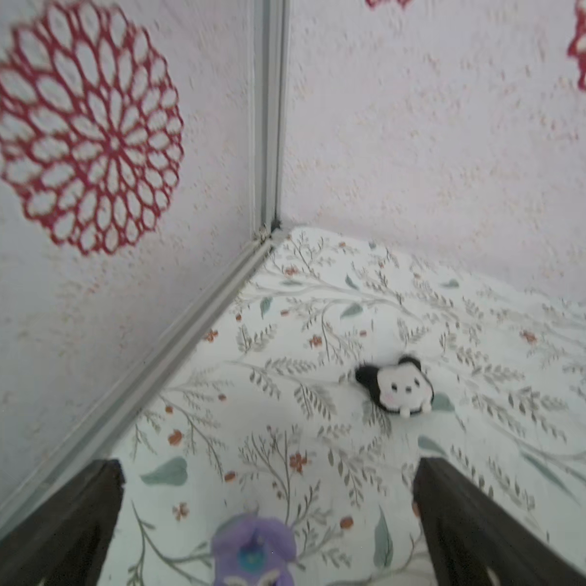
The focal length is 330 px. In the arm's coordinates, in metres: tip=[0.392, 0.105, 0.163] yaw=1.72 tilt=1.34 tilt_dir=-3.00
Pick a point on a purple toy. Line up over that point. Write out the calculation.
Purple toy: at (253, 551)
Spot straight below the gripper: (266, 570)
Gap right in the image: about -0.007 m
Gap up in the image: about 0.005 m
Image right, in the arm's axes = (cos(yaw), sin(yaw)) = (cos(1.72), sin(1.72)) = (-0.149, 0.989)
Image up, in the arm's axes = (-sin(yaw), cos(yaw)) = (-0.989, -0.149)
Move = gap right * image right + gap up * image up = -0.007 * (-0.149, 0.989) + 0.005 * (-0.989, -0.149) = (-0.004, -0.008) m
Goal = tip + move = (0.392, 0.105) + (-0.004, -0.008) = (0.388, 0.097) m
Length of the move = sqrt((-0.004)^2 + (-0.008)^2) = 0.009 m
Lined up before moving (within 0.02 m)? 0.009 < 0.02, so yes
